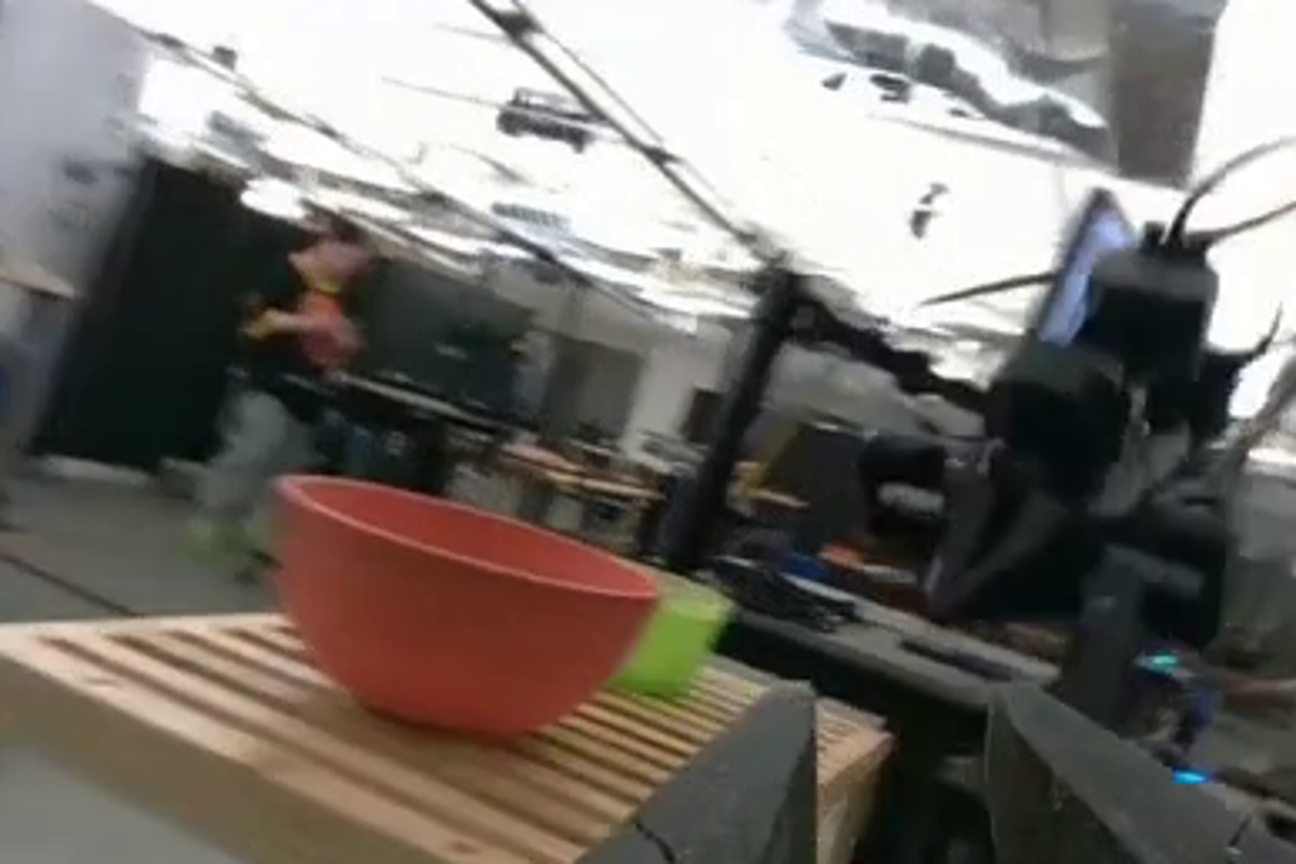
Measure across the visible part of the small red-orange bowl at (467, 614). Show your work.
Actual size ≈ 12.2 cm
Opposite edges: (279, 569), (617, 665)
Apparent size = √((617 - 279)² + (665 - 569)²) = 351 px
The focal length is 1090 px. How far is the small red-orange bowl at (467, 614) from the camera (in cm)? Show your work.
Depth = focal length · actual size / apparent size = 1090 · 12.2 / 351 = 37.9 cm
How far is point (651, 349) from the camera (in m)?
5.109
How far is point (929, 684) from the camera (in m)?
1.161
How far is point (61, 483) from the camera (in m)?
5.007
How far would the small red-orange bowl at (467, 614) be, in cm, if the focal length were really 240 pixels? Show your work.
Depth = focal length · actual size / apparent size = 240 · 12.2 / 351 = 8.3 cm
